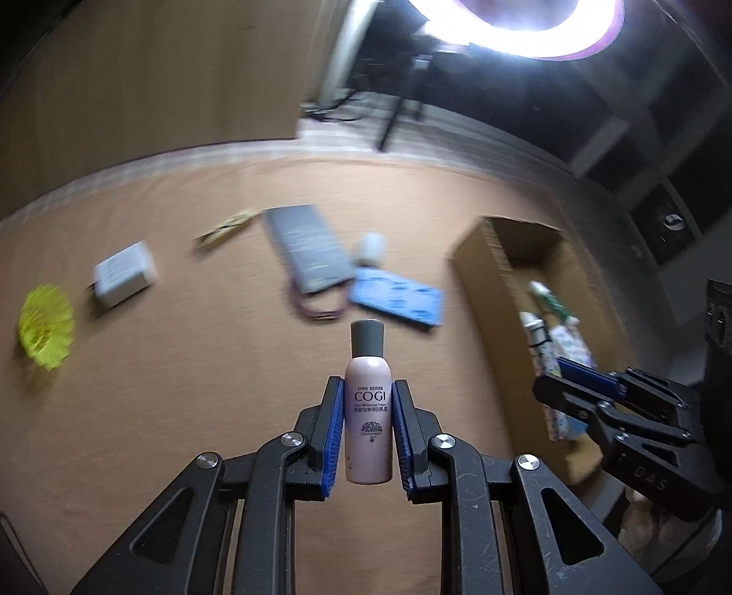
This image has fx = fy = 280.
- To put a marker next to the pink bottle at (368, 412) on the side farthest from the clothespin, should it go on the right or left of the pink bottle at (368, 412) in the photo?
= right
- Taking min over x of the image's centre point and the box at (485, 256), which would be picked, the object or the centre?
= the centre
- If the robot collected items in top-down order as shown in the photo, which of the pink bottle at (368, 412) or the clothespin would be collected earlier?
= the clothespin
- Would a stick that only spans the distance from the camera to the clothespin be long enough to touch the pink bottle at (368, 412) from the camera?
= yes
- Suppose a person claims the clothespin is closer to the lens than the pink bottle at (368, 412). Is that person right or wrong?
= wrong
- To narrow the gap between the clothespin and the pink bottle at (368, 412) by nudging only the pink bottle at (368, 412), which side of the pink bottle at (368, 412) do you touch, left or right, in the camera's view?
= right
